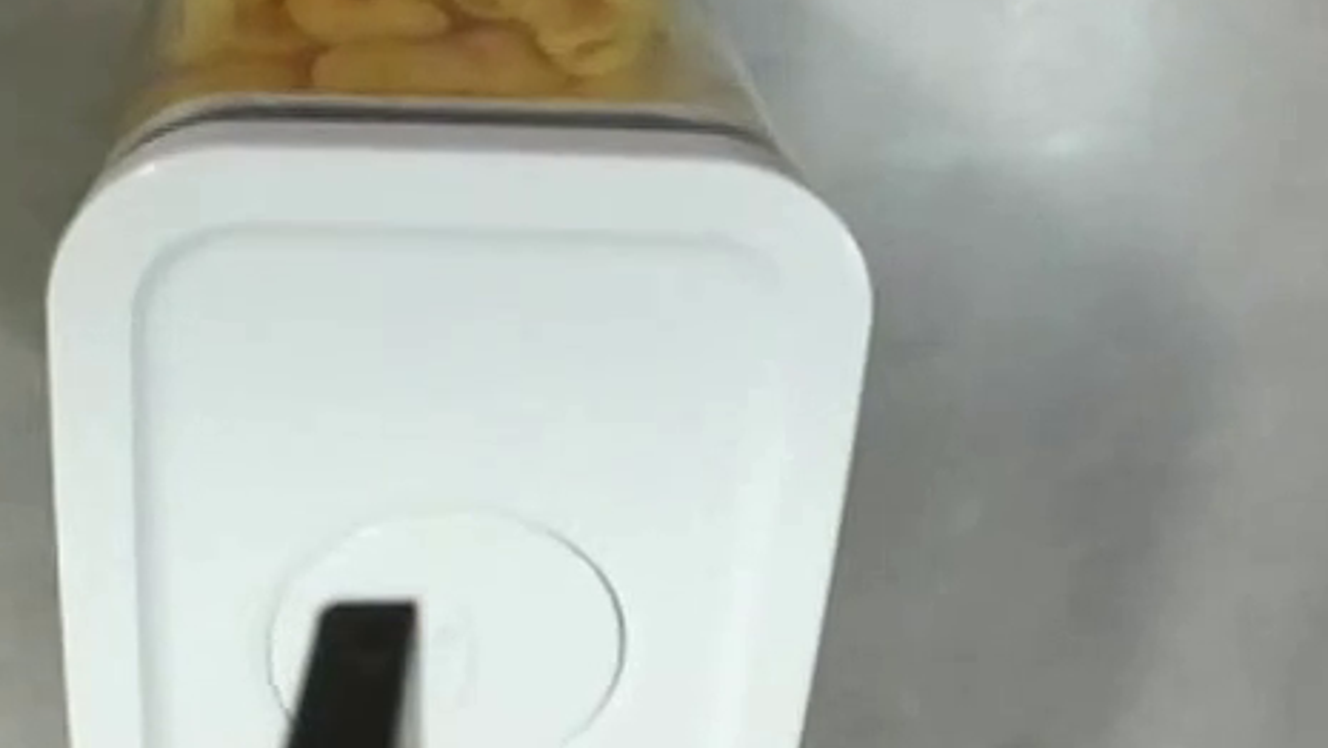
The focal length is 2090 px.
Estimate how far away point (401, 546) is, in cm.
28.1
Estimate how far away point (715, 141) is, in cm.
26.2
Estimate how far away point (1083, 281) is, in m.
0.464
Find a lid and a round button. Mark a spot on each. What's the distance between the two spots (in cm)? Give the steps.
Lid: pixel (452, 352), depth: about 26.5 cm
Round button: pixel (515, 600), depth: about 28.9 cm
Gap in the image plane: about 3.4 cm
Depth gap = 28.9 - 26.5 = 2.4 cm
Total distance = sqrt(gap in the image plane^2 + depth gap^2) = sqrt(3.4^2 + 2.4^2) = 4.2 cm
